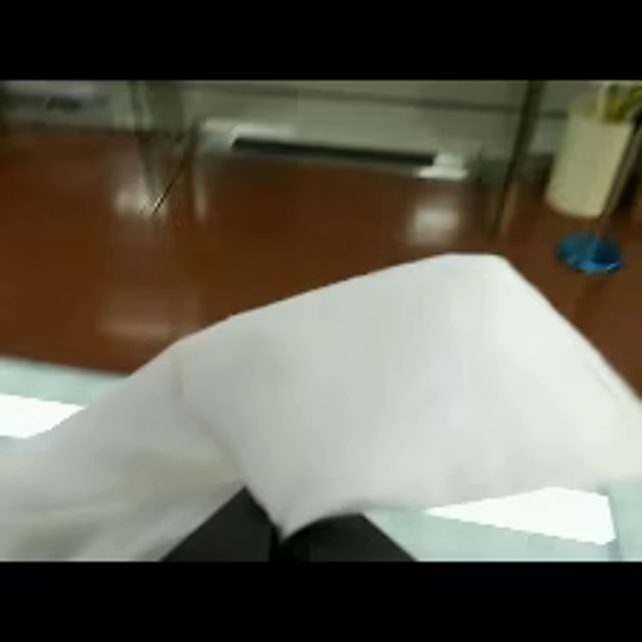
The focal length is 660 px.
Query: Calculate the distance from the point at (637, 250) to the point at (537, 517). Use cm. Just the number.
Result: 73.5
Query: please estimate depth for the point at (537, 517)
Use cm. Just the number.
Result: 72.2
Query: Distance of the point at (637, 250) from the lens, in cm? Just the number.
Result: 122.5
